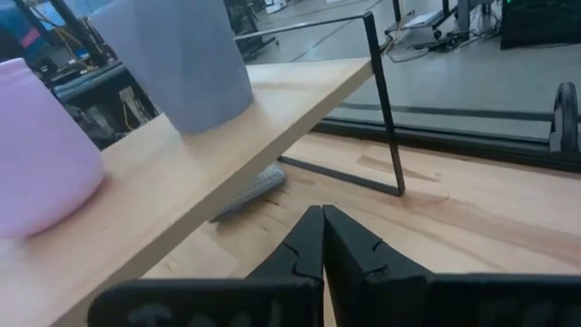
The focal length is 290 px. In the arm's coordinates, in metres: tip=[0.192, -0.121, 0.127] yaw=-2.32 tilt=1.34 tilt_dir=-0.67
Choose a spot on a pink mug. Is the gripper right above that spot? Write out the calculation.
Pink mug: at (36, 163)
Where the gripper would land: (323, 224)
Offset right in the image ≈ -0.160 m
Offset up in the image ≈ 0.064 m
Image right, in the arm's axes = (cos(yaw), sin(yaw)) = (cos(-2.32), sin(-2.32)) = (-0.681, -0.732)
Image up, in the arm's axes = (-sin(yaw), cos(yaw)) = (0.732, -0.681)
Move = offset right × image right + offset up × image up = -0.160 × (-0.681, -0.732) + 0.064 × (0.732, -0.681) = (0.156, 0.074) m
Goal = tip + move = (0.192, -0.121) + (0.156, 0.074) = (0.348, -0.047) m
Length of the move = √(0.156² + 0.074²) = 0.173 m
Lined up (within 0.02 m)? 0.173 ≥ 0.02, so no
